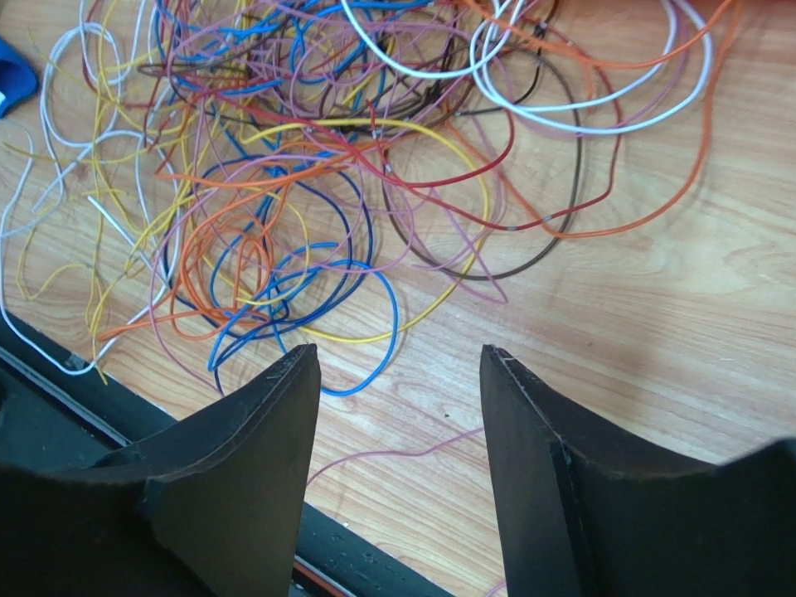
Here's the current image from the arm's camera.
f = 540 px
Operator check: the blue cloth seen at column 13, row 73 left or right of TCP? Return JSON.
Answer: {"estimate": "left"}
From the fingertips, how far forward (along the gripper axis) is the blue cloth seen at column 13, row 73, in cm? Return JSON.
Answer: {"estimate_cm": 29.6}
